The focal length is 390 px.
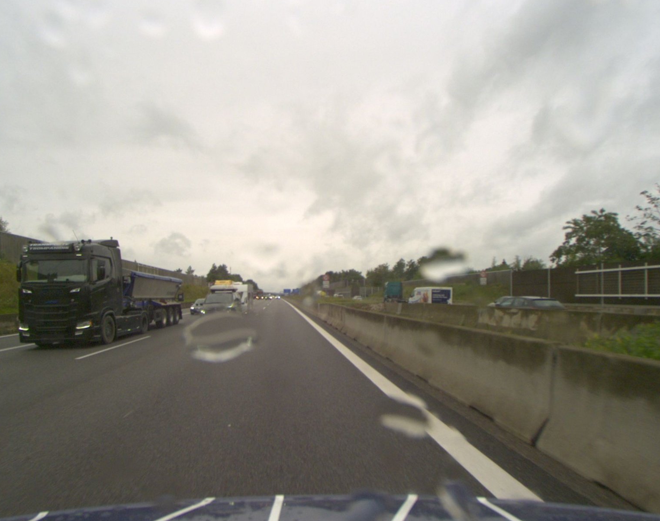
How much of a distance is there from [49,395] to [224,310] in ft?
45.7

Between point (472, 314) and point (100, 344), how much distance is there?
14.5 m

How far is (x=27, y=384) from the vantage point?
23.6 feet

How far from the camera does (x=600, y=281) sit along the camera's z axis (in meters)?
34.1

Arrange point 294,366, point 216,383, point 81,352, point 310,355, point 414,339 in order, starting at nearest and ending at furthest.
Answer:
point 216,383 < point 414,339 < point 294,366 < point 310,355 < point 81,352

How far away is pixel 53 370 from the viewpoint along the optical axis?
8.64m

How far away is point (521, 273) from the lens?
44.3 m

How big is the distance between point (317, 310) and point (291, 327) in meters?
7.38

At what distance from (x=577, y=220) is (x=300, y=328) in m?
43.8

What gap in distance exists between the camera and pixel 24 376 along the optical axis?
791cm

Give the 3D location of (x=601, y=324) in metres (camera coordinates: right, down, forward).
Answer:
(6.65, 1.69, 10.71)

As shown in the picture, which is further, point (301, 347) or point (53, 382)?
point (301, 347)

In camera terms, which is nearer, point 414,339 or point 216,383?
point 216,383

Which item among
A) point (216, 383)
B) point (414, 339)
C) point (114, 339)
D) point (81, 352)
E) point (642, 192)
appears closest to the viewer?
point (216, 383)

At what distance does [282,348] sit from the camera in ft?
38.9

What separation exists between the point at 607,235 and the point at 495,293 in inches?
586

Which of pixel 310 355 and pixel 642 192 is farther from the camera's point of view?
pixel 642 192

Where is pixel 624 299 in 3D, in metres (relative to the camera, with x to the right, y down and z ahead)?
(21.26, 3.10, 32.02)

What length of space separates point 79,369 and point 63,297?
4.31 metres

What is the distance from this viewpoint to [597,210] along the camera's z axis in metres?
52.8

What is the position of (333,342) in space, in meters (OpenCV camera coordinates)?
(0.03, 2.80, 13.25)

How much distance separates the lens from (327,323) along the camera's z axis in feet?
68.0

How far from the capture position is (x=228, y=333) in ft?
55.0
